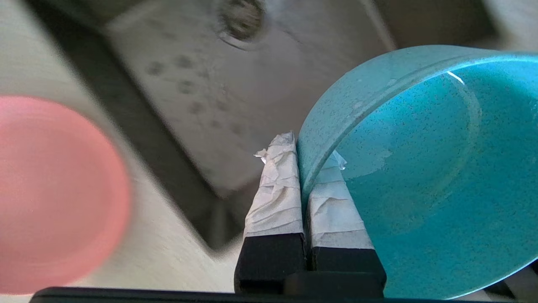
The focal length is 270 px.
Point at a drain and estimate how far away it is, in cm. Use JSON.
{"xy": [247, 13], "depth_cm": 52.3}
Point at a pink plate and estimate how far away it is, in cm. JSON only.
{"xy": [66, 184], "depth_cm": 29.2}
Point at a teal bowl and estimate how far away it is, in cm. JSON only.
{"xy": [426, 119], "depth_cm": 16.0}
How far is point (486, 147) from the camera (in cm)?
16.0
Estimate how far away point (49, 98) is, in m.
0.283
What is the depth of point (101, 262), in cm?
28.4
